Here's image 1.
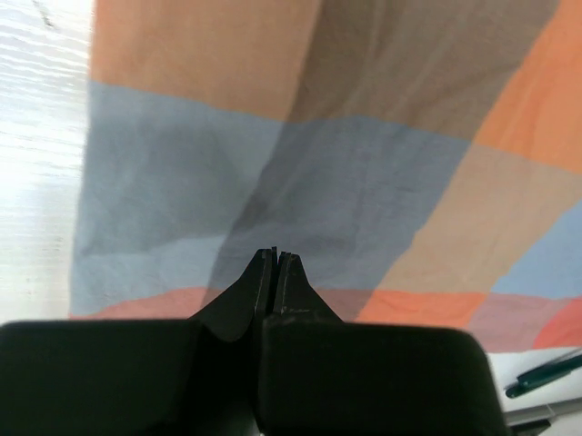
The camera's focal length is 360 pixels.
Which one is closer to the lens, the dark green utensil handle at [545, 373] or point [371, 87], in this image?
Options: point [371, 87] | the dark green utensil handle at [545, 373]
point [371, 87]
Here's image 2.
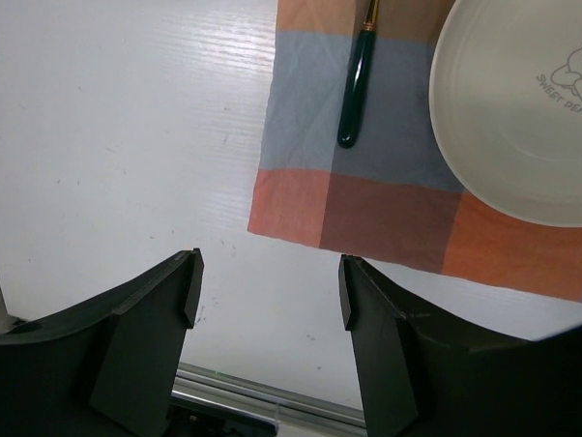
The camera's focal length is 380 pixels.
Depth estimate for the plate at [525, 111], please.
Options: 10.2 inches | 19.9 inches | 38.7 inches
10.2 inches
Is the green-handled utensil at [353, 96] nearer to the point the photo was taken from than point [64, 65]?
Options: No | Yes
Yes
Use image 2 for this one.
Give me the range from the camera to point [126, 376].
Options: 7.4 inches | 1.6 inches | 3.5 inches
3.5 inches
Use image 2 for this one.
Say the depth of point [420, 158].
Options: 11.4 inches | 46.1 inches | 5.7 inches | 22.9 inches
11.4 inches
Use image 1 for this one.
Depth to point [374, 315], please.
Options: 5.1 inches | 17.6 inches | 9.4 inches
9.4 inches
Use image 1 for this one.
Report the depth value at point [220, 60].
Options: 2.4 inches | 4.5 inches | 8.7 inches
4.5 inches
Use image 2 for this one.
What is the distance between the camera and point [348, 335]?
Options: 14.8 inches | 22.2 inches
14.8 inches
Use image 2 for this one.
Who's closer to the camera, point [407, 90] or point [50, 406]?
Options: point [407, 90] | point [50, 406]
point [50, 406]
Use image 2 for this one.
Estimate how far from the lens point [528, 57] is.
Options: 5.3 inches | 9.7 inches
9.7 inches
